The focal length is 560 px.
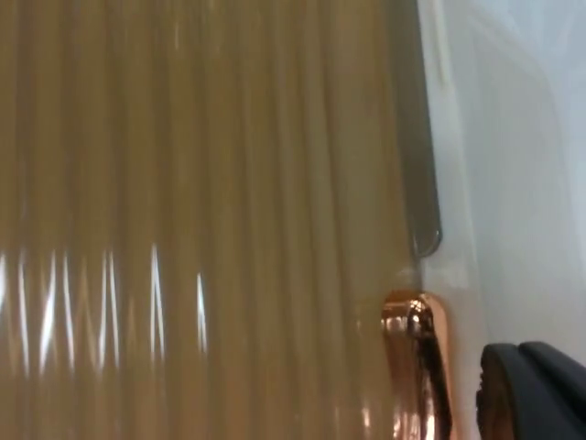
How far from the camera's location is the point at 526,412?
8.8 cm

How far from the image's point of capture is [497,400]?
106 millimetres

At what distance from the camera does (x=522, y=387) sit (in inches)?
3.79

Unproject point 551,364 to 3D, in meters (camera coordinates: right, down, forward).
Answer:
(0.047, 0.025, 0.105)

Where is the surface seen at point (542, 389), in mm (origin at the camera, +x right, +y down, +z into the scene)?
(41, 27, 96)

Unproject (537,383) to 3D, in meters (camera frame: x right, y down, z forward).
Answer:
(0.041, 0.026, 0.097)

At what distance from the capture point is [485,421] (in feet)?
0.382

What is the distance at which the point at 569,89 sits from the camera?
247 mm

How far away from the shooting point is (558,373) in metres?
0.101

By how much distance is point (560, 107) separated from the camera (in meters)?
0.250

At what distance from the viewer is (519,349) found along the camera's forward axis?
0.115 m

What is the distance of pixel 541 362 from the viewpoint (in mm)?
106
